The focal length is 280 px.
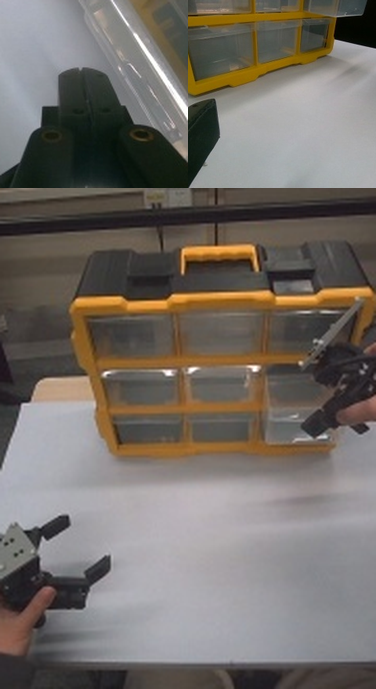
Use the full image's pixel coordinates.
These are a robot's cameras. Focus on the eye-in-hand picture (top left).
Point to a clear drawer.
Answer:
(182, 36)

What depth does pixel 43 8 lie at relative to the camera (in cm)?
29.4

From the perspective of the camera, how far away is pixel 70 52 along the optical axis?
29.5 cm

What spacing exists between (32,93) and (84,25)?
0.092 meters

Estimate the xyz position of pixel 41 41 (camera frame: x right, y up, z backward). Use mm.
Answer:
(-57, 57, -291)

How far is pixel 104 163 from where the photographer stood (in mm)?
87

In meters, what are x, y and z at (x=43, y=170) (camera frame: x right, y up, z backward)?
(-0.012, -0.017, -0.063)

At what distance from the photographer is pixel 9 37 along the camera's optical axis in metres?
0.287

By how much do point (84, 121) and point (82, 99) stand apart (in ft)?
0.038

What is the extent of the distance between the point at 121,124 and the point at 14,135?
21.7 centimetres

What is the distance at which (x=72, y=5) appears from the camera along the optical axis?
29.9 cm

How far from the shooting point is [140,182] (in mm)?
65

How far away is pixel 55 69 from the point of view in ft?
0.957

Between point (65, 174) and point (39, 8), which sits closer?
point (65, 174)

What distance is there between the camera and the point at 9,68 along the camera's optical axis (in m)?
0.285

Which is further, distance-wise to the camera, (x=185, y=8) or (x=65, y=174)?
(x=185, y=8)

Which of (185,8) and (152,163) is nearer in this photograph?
(152,163)
